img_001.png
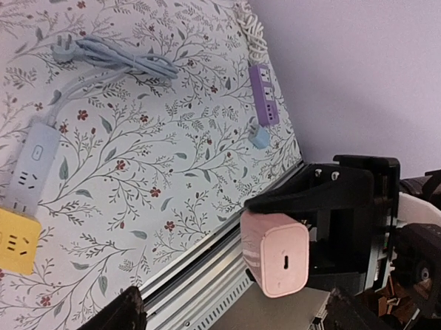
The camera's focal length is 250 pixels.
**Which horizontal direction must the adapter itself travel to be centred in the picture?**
right

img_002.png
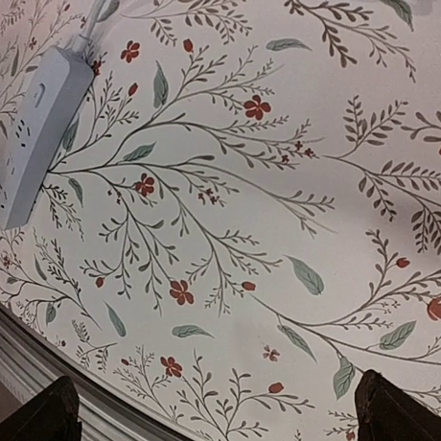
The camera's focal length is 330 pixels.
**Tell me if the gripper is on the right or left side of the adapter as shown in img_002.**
right

